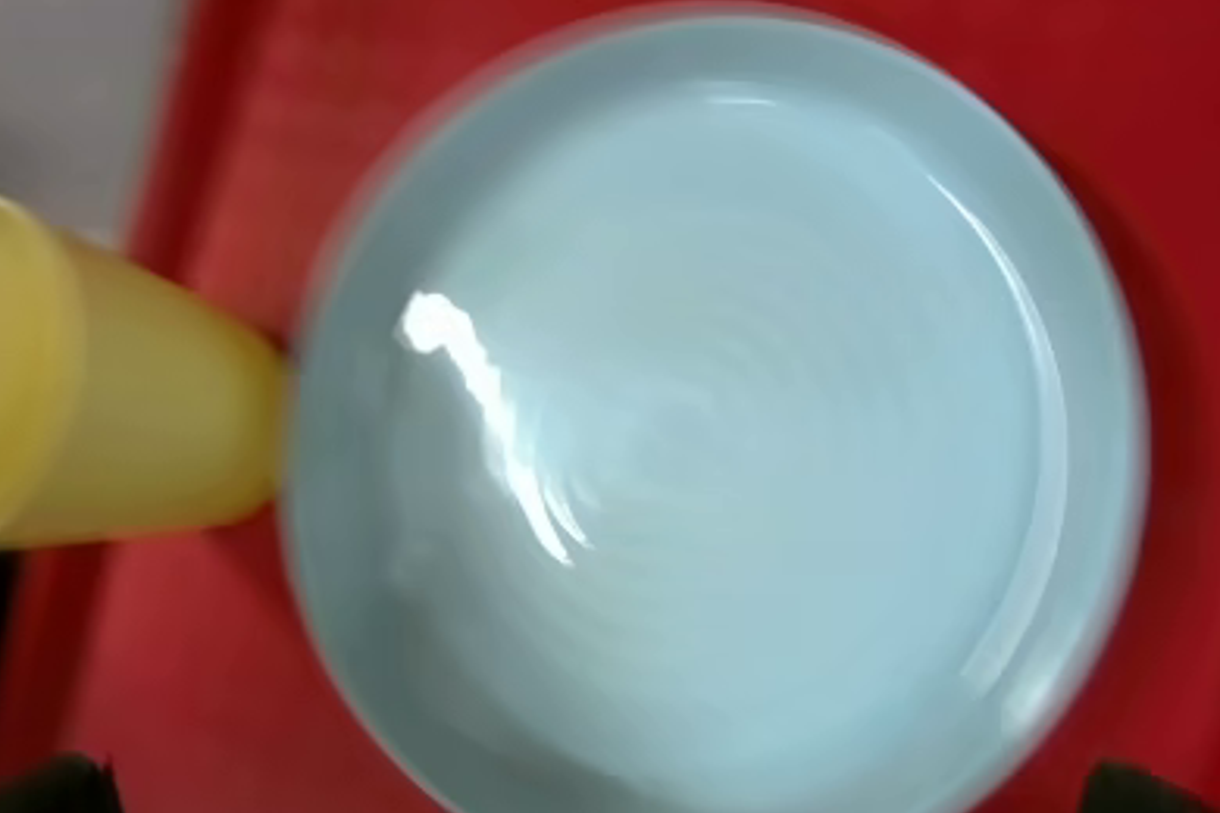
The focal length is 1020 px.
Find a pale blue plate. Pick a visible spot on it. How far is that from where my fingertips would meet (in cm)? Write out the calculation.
Where the fingertips would meet: pixel (588, 808), depth: about 9.5 cm
Pale blue plate: pixel (714, 504), depth: about 22.7 cm
Ahead = object depth - fingertip depth = 22.7 - 9.5 = 13.2 cm
Right of the fingertips: about 2.8 cm
Down from the fingertips: about -1.9 cm
Straight-line distance = sqrt(ahead^2 + right^2 + down^2) = sqrt(13.2^2 + 2.8^2 + (-1.9)^2) = 13.6 cm
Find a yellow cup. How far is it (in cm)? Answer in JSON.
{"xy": [61, 373], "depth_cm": 19.5}
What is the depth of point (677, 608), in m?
0.23
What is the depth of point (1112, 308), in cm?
18.5
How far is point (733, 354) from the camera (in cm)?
23.0
